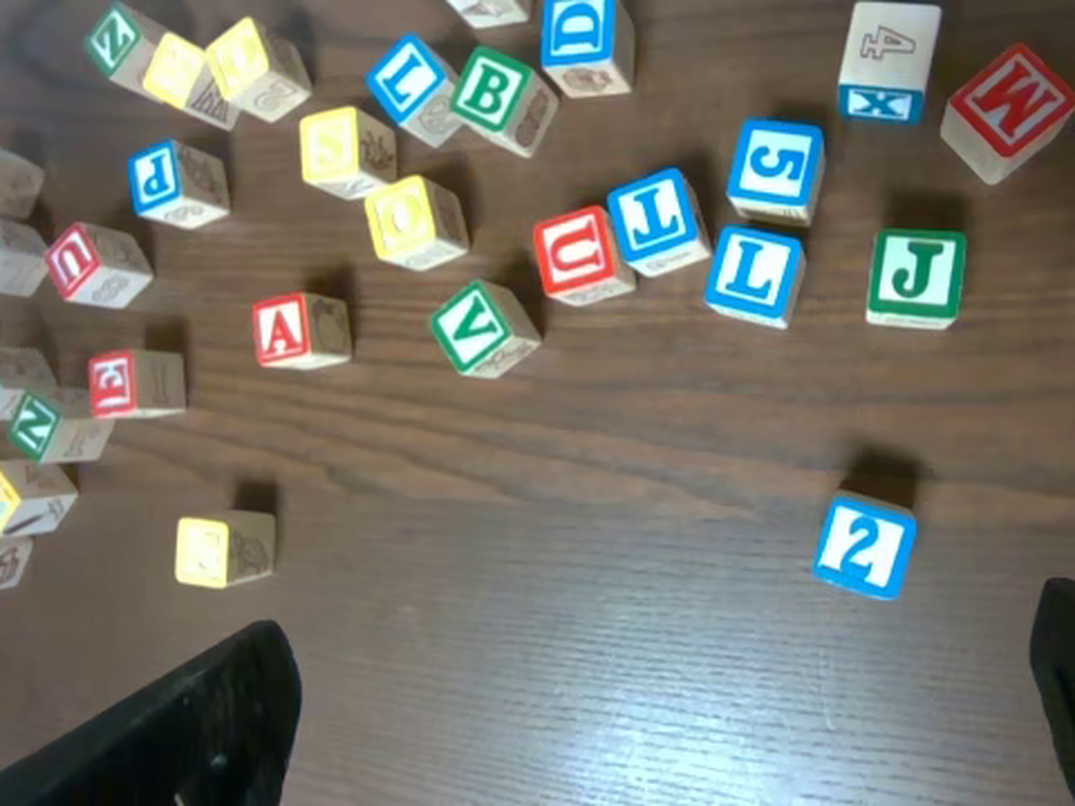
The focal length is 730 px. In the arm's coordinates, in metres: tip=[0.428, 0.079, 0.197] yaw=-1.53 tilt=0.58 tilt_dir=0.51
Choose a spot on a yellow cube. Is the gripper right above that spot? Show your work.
Yellow cube: pixel (415, 211)
Going straight down, the gripper lands at: (784, 527)
Offset right in the picture ≈ -0.151 m
Offset up in the picture ≈ 0.130 m
Picture right, in the arm's axes = (cos(yaw), sin(yaw)) = (cos(-1.53), sin(-1.53)) = (0.041, -0.999)
Picture up, in the arm's axes = (-sin(yaw), cos(yaw)) = (0.999, 0.041)
Move = offset right * picture right + offset up * picture up = -0.151 * (0.041, -0.999) + 0.130 * (0.999, 0.041) = (0.124, 0.156) m
Goal = tip + move = (0.428, 0.079) + (0.124, 0.156) = (0.552, 0.235) m
Distance to move = sqrt(0.124^2 + 0.156^2) = 0.199 m
Lined up (within 0.02 m)? 0.199 >= 0.02, so no
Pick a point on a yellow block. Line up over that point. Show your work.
Yellow block: pixel (178, 66)
Going straight down, the gripper lands at: (784, 527)
Offset right in the picture ≈ -0.284 m
Offset up in the picture ≈ 0.213 m
Picture right, in the arm's axes = (cos(yaw), sin(yaw)) = (cos(-1.53), sin(-1.53)) = (0.041, -0.999)
Picture up, in the arm's axes = (-sin(yaw), cos(yaw)) = (0.999, 0.041)
Move = offset right * picture right + offset up * picture up = -0.284 * (0.041, -0.999) + 0.213 * (0.999, 0.041) = (0.201, 0.292) m
Goal = tip + move = (0.428, 0.079) + (0.201, 0.292) = (0.629, 0.371) m
Distance to move = sqrt(0.201^2 + 0.292^2) = 0.354 m
Lined up already (within 0.02 m)? 0.354 >= 0.02, so no
